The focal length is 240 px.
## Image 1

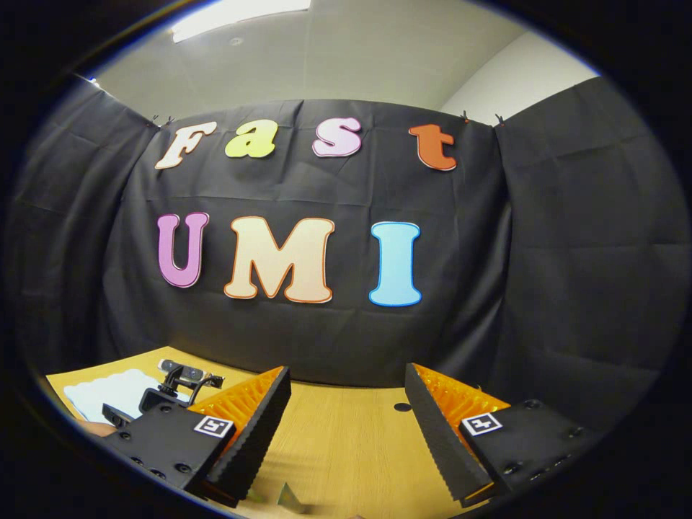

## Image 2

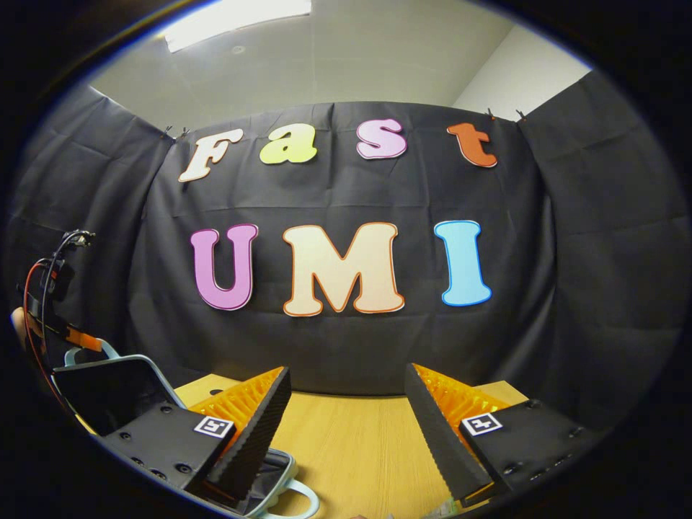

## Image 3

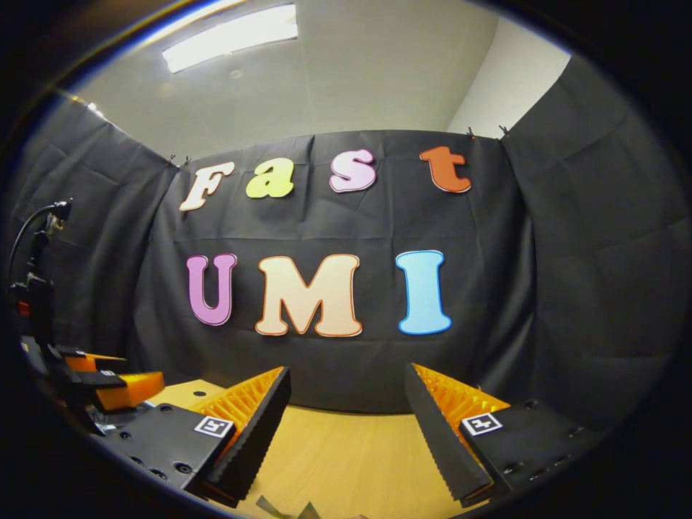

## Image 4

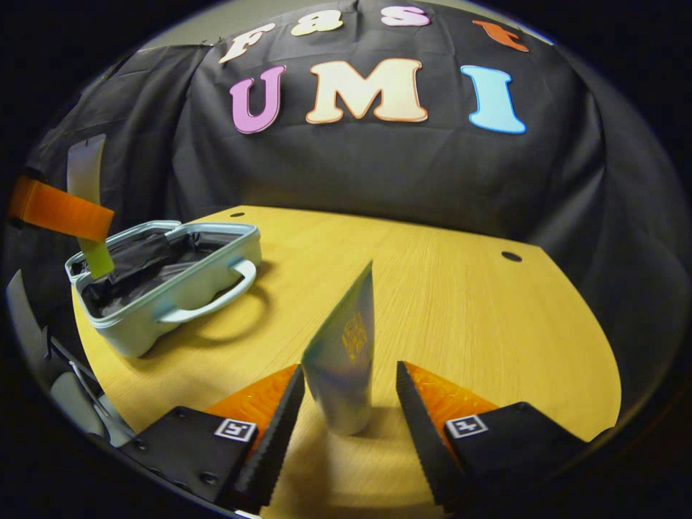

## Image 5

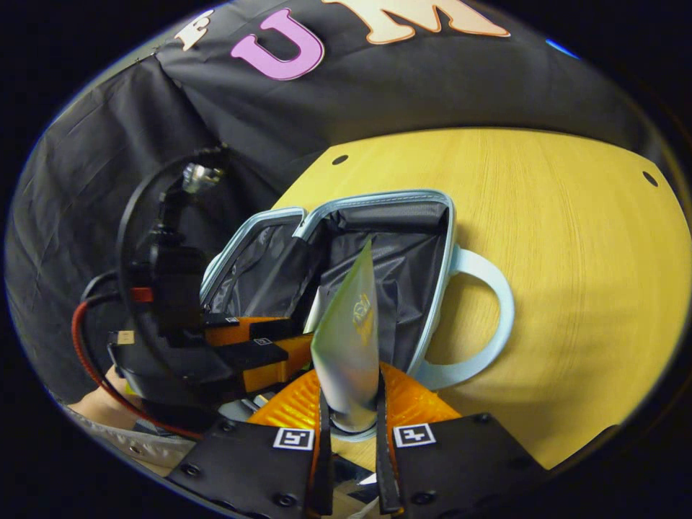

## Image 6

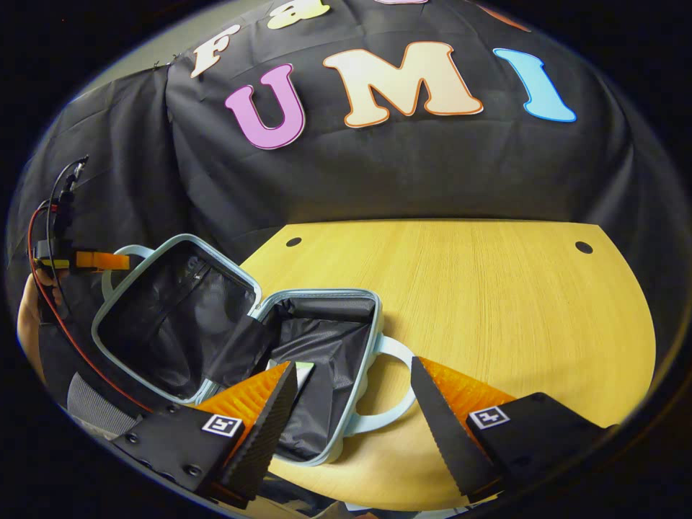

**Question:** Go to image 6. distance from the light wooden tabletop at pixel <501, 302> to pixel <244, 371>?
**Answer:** about 47.4 centimeters

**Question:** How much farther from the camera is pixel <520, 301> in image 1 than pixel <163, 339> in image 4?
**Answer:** 44.0 centimeters

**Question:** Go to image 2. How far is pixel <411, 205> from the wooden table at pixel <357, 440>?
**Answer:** about 83.8 centimeters

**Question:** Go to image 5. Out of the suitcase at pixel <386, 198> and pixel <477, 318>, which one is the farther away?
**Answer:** the suitcase at pixel <386, 198>

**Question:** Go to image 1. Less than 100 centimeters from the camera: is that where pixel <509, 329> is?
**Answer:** yes

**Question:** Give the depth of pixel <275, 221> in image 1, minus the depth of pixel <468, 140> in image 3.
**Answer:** -13.1 centimeters

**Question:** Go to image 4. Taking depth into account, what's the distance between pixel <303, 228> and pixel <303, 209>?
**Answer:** about 21.3 centimeters

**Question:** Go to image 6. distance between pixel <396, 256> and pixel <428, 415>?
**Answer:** about 49.4 centimeters

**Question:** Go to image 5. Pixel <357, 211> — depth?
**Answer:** about 35.4 centimeters

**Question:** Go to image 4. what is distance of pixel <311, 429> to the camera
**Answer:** about 14.6 centimeters

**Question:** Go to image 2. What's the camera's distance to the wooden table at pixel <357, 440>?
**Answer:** about 41.5 centimeters

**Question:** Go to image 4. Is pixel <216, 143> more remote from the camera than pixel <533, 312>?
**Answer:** yes

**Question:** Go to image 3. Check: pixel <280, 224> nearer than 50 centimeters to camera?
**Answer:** no

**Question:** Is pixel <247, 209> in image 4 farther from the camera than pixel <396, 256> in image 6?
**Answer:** yes

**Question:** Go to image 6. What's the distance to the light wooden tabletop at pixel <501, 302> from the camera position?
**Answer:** about 35.8 centimeters

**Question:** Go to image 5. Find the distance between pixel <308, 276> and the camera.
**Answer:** about 34.5 centimeters

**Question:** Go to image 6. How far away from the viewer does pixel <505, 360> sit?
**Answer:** about 26.2 centimeters

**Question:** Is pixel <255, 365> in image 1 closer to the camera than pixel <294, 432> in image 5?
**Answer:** no

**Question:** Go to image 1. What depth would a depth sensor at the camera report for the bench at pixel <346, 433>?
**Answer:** about 45.0 centimeters

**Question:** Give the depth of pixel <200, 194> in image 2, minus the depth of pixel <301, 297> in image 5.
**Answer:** 48.0 centimeters

